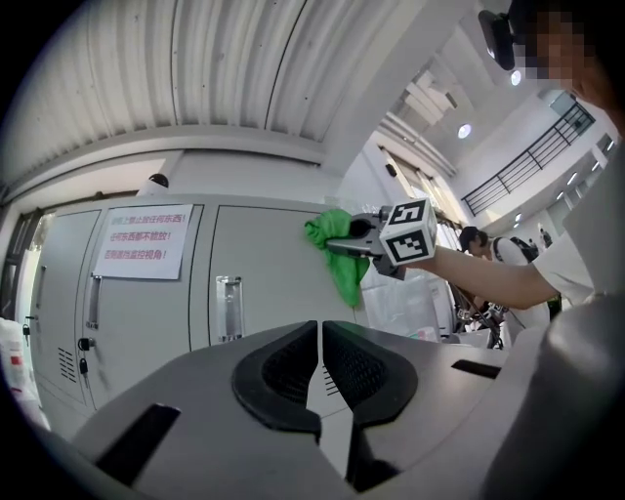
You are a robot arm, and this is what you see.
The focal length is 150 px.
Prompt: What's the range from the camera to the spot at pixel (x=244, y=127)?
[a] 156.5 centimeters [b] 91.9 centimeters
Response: [b] 91.9 centimeters

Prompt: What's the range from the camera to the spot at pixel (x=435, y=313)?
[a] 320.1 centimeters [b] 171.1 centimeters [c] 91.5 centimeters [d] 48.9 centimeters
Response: [d] 48.9 centimeters

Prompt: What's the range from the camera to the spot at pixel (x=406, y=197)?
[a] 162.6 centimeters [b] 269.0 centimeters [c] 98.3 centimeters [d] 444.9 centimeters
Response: [a] 162.6 centimeters

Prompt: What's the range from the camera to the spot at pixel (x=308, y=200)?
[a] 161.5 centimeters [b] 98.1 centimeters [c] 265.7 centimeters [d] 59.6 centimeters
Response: [b] 98.1 centimeters

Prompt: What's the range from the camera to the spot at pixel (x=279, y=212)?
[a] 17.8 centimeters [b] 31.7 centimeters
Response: [b] 31.7 centimeters

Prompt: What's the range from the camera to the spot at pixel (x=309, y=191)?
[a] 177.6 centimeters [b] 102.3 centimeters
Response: [b] 102.3 centimeters

